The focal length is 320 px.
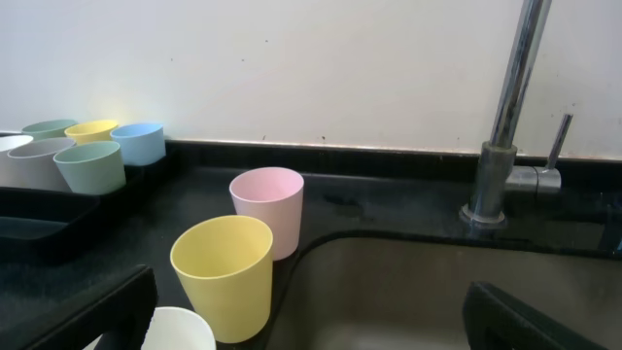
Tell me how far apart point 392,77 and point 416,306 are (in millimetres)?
309

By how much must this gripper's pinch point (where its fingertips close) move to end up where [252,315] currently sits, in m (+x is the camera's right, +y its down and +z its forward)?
(-0.046, 0.075, 0.155)

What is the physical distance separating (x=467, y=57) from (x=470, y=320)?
0.423 meters

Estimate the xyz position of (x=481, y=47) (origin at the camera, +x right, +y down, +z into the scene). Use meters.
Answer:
(0.227, -0.173, 0.417)

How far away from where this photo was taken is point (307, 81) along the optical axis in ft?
1.573

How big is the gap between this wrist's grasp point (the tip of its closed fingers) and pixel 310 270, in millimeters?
249

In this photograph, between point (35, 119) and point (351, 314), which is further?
point (35, 119)

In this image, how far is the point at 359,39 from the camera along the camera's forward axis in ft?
1.444

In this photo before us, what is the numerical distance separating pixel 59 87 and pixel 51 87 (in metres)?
0.017

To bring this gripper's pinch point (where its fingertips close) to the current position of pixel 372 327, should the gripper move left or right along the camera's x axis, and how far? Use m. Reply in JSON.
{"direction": "right", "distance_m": 0.055}

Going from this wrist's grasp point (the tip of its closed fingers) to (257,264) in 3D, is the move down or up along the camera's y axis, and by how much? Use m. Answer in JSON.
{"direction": "down", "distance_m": 0.028}

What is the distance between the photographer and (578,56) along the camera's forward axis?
1.329 ft

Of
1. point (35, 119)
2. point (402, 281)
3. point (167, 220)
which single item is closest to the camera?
point (402, 281)

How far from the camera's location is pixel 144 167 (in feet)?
1.590

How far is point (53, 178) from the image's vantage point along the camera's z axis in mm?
432

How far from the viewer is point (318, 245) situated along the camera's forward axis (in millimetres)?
375

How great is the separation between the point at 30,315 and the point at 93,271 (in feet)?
0.200

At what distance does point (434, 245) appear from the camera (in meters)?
0.367

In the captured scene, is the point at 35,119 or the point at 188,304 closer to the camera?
the point at 188,304

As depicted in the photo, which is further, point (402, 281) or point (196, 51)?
point (196, 51)

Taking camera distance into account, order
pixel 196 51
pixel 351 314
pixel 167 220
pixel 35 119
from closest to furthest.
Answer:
pixel 351 314
pixel 167 220
pixel 196 51
pixel 35 119

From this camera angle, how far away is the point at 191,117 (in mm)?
544

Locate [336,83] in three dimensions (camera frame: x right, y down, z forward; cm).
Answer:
(4.1, -14.1, 47.3)

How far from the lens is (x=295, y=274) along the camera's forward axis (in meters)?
0.334

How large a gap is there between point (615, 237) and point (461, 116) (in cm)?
22.8

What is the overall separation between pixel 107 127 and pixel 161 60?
16.0cm

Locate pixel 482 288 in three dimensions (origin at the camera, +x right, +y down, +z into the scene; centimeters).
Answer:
(4.9, 3.1, 9.0)
